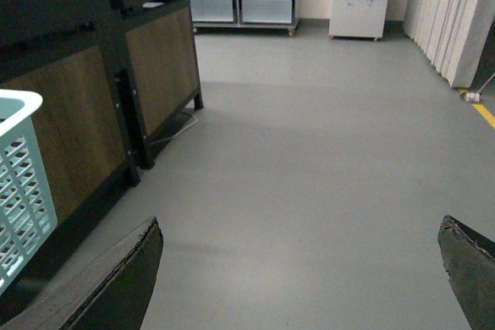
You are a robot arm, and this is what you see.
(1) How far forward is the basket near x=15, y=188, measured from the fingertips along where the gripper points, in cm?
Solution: about 24.9 cm
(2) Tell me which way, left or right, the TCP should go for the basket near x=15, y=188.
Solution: left
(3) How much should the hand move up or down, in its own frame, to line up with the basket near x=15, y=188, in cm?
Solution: down by 17.3 cm
